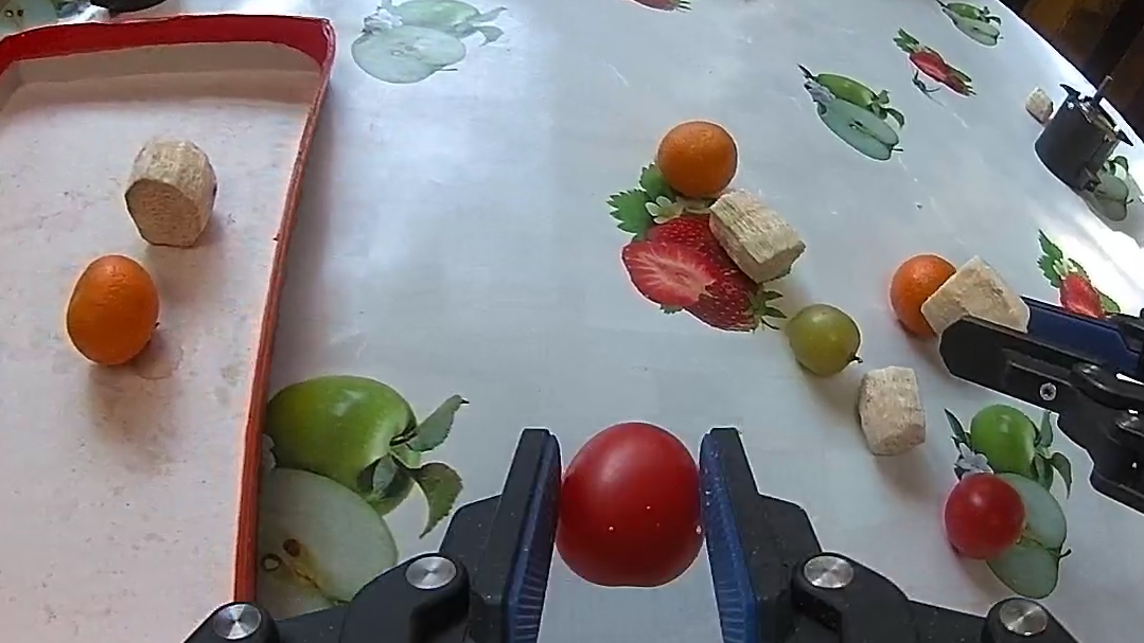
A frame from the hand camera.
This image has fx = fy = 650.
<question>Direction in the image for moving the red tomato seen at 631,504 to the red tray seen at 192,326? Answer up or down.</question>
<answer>up</answer>
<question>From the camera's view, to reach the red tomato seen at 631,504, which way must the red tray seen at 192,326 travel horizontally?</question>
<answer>right</answer>
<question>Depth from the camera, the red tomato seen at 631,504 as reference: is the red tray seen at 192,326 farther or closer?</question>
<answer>farther</answer>
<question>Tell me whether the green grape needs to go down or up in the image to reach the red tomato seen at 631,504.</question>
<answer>down</answer>
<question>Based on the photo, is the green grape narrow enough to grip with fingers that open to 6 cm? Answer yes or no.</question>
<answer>Yes.</answer>
